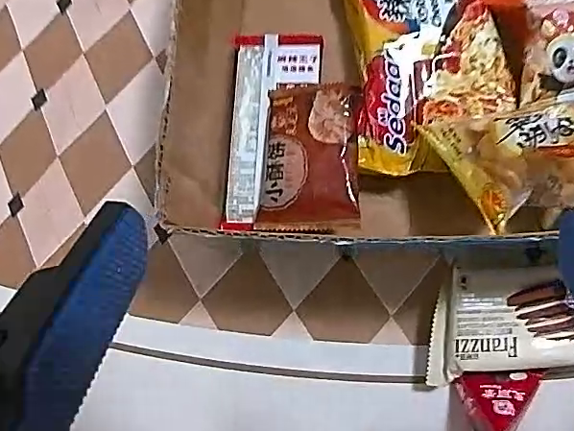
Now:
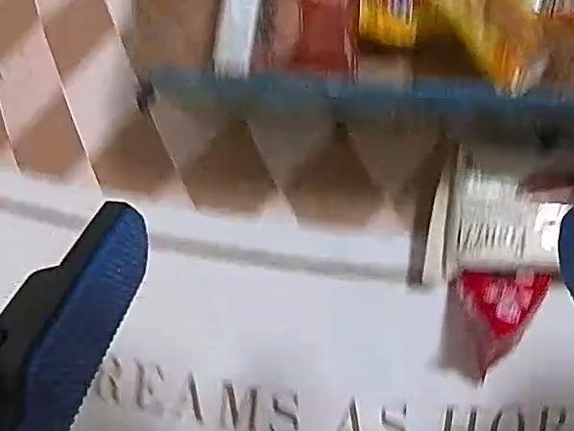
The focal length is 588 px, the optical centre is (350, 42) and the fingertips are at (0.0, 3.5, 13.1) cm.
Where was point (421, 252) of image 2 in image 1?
[424, 359]
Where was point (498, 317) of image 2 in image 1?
[496, 411]
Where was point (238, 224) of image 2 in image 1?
[256, 340]
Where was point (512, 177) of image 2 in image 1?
[502, 292]
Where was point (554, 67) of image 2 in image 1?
[537, 197]
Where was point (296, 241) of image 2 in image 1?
[309, 354]
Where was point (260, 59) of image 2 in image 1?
[269, 198]
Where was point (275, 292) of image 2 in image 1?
[293, 399]
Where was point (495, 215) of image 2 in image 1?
[489, 324]
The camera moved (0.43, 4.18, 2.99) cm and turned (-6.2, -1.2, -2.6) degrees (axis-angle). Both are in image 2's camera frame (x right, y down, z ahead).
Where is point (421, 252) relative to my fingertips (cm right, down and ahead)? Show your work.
Same point in image 1: (424, 359)
Lens distortion: too large to triangulate
Estimated depth ≈ 29.0 cm
Right of the camera ≈ 3.7 cm
Down from the camera ≈ 10.9 cm
Offset = (right, down, depth) − fingertips = (3.7, 10.9, 29.0) − (0.0, 3.5, 13.1) = (3.7, 7.4, 15.9) cm
Between the fingers? no
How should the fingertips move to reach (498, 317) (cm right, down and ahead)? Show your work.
Same point in image 1: (496, 411)
Lens distortion: too large to triangulate
Estimated depth ≈ 25.6 cm
Right of the camera ≈ 7.2 cm
Down from the camera ≈ 13.3 cm
Offset = (right, down, depth) − fingertips = (7.2, 13.3, 25.6) − (0.0, 3.5, 13.1) = (7.2, 9.8, 12.5) cm
Between the fingers? no
